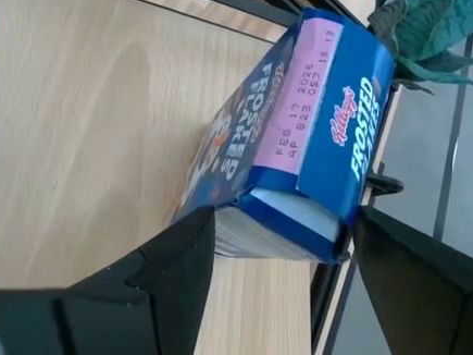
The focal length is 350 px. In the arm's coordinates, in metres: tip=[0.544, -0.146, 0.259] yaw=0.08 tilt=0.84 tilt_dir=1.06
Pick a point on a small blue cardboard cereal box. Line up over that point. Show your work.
Small blue cardboard cereal box: pixel (282, 164)
Going straight down, the gripper lands at: (285, 220)
Error right in the image ≈ -0.011 m
Error up in the image ≈ 0.013 m
Image right, in the arm's axes = (cos(yaw), sin(yaw)) = (cos(0.08), sin(0.08)) = (0.997, 0.080)
Image up, in the arm's axes = (-sin(yaw), cos(yaw)) = (-0.080, 0.997)
Move = error right × image right + error up × image up = -0.011 × (0.997, 0.080) + 0.013 × (-0.080, 0.997) = (-0.012, 0.012) m
New position = tip + move = (0.544, -0.146) + (-0.012, 0.012) = (0.532, -0.134) m
Distance to move = √((-0.012)² + 0.012²) = 0.017 m
Lined up before the move (within 0.02 m)? 0.017 < 0.02, so yes
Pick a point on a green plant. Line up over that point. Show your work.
Green plant: pixel (428, 19)
Going straight down, the gripper lands at: (285, 220)
Error right in the image ≈ 0.219 m
Error up in the image ≈ 0.211 m
Image right, in the arm's axes = (cos(yaw), sin(yaw)) = (cos(0.08), sin(0.08)) = (0.997, 0.080)
Image up, in the arm's axes = (-sin(yaw), cos(yaw)) = (-0.080, 0.997)
Move = error right × image right + error up × image up = 0.219 × (0.997, 0.080) + 0.211 × (-0.080, 0.997) = (0.201, 0.228) m
New position = tip + move = (0.544, -0.146) + (0.201, 0.228) = (0.745, 0.082) m
Distance to move = √(0.201² + 0.228²) = 0.304 m
Lined up before the move (within 0.02 m)? 0.304 ≥ 0.02, so no
